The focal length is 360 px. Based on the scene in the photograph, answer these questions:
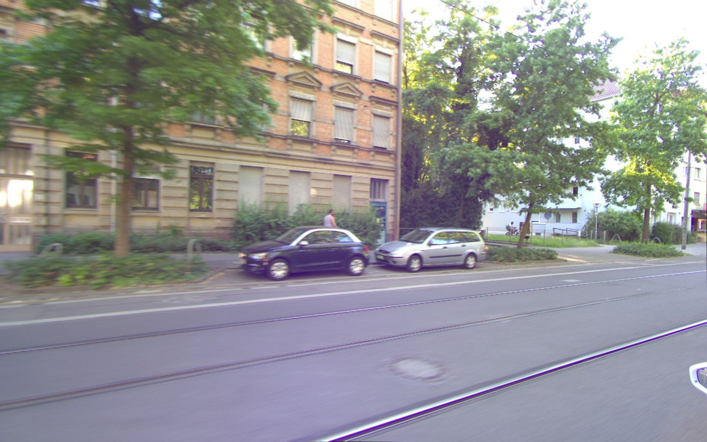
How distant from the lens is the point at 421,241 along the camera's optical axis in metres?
12.6

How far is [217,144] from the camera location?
1516cm

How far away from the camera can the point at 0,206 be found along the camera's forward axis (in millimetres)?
12101

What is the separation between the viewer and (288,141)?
16.9 metres

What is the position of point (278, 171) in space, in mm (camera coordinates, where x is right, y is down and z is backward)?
(-3565, -2304, -16711)

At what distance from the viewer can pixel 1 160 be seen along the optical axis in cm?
1207

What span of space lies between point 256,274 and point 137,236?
21.2 ft

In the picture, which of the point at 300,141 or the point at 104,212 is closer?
the point at 104,212

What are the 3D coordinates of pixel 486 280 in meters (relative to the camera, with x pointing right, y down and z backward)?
(3.49, 1.45, -9.70)

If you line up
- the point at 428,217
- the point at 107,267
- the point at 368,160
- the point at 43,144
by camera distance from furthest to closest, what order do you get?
1. the point at 428,217
2. the point at 368,160
3. the point at 43,144
4. the point at 107,267

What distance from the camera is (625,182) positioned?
22.4m

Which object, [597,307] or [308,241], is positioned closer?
[597,307]

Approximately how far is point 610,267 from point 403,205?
40.9ft

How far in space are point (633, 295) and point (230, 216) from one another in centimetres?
1396

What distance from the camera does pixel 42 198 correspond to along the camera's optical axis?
12307mm

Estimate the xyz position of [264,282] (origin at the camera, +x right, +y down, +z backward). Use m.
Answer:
(-2.35, 1.43, -9.26)

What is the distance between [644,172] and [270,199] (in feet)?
79.5

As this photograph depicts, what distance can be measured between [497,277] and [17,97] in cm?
1186

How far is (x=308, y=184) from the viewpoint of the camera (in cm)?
1767

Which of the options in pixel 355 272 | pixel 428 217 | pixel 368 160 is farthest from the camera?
pixel 428 217

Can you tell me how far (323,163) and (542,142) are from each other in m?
11.2

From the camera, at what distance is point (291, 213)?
1571cm

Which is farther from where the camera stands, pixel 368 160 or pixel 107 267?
pixel 368 160
